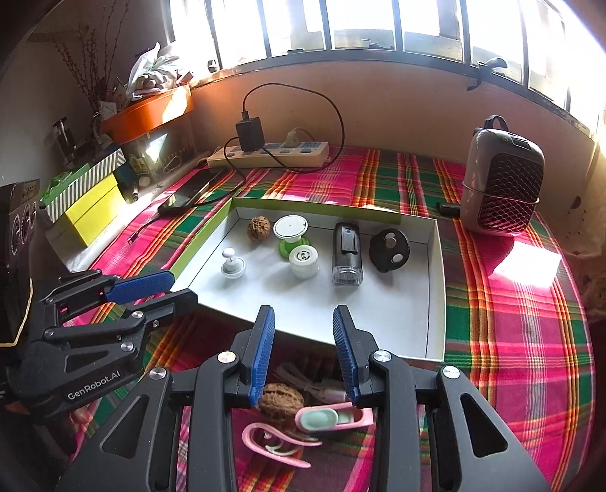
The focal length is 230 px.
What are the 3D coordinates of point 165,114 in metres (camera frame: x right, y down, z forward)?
(-0.313, -0.321, 0.398)

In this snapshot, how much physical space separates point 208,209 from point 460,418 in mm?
372

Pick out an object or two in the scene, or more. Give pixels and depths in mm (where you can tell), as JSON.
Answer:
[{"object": "green-edged box lid", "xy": [435, 265], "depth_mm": 185}, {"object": "walnut", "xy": [281, 404], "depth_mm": 120}, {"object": "cable", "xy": [303, 380]}, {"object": "tray", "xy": [435, 302], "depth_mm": 164}]

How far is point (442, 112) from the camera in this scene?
32.6cm

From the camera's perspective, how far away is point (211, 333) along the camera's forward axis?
0.620 ft

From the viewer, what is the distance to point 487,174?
0.178 meters

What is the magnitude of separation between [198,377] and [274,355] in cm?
11.3

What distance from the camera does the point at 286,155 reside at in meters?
0.393

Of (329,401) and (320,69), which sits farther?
(320,69)

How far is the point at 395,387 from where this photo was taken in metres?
0.061

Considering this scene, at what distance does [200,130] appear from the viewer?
0.544m

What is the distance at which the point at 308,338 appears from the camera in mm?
143

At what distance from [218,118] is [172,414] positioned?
634 millimetres

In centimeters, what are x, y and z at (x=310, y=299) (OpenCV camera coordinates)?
(0.8, 4.1, 20.4)

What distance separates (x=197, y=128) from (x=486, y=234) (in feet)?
2.293

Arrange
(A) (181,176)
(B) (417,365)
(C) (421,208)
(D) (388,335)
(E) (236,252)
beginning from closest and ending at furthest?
(B) (417,365)
(D) (388,335)
(E) (236,252)
(C) (421,208)
(A) (181,176)

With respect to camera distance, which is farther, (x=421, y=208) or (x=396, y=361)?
(x=421, y=208)

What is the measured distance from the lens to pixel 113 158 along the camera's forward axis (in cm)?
35.0
